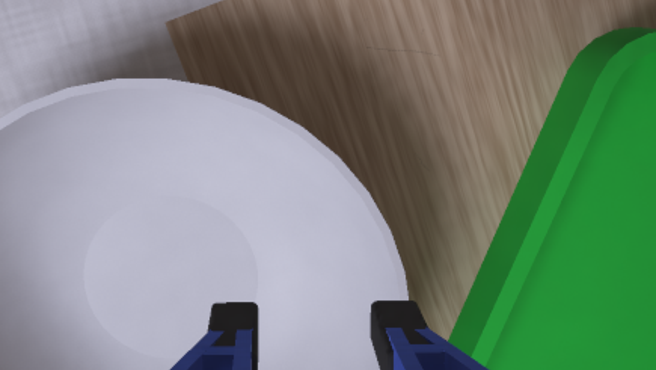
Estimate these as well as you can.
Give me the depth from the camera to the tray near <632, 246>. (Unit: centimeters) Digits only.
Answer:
30.8
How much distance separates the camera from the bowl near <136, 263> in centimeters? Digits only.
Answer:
28.9
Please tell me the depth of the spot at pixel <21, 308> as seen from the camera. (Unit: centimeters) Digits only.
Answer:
28.0
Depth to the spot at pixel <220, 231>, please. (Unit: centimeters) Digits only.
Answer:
28.9
